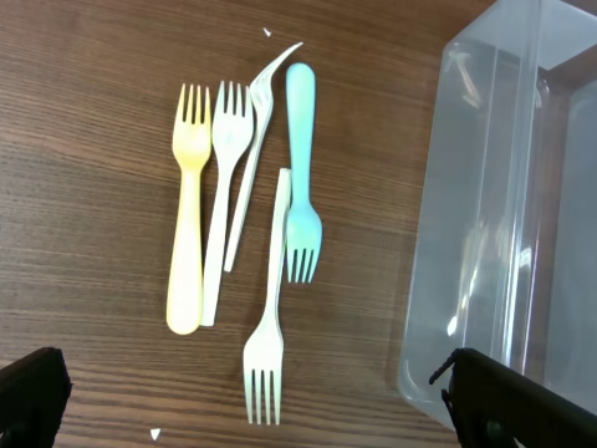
A point one quarter of the way from the blue handle toward the yellow fork at (192, 128) lies on which side of the blue handle, right or left?
left
Discarding the one that sits lower in the picture, which of the blue fork at (305, 228) or the white fork at (233, 120) is kept?
the white fork
If the picture were flipped upside down, would the blue fork at (305, 228) be below the blue handle?
no
Scanning sideways across the image, starting from which edge, left or right, would the container at (535, 269) turn up sooner?
right
If the arm adds an item to the left end of the row formed by the yellow fork at (192, 128) and the blue handle, which one does it go next to, the yellow fork at (192, 128) or the blue handle?
the yellow fork
